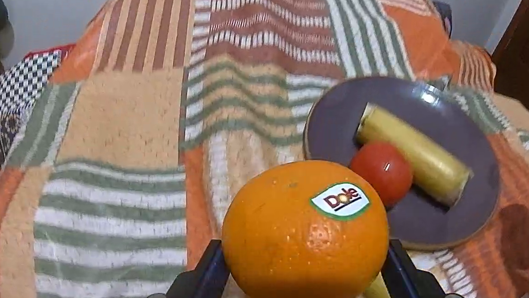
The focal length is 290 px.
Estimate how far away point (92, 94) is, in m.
0.22
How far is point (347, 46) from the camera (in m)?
0.35
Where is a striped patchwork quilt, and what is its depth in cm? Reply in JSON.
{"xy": [121, 132], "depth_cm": 21.1}
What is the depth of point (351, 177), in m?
0.10
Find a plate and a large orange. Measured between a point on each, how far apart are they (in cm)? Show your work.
Plate: pixel (477, 168), depth ≈ 24.5 cm
Large orange: pixel (305, 238), depth ≈ 8.4 cm
Offset across the image ≈ 17.0 cm
Depth offset = 24.5 - 8.4 = 16.1 cm
Total distance = sqrt(offset across the image^2 + depth offset^2) = sqrt(17.0^2 + 16.1^2) = 23.4 cm
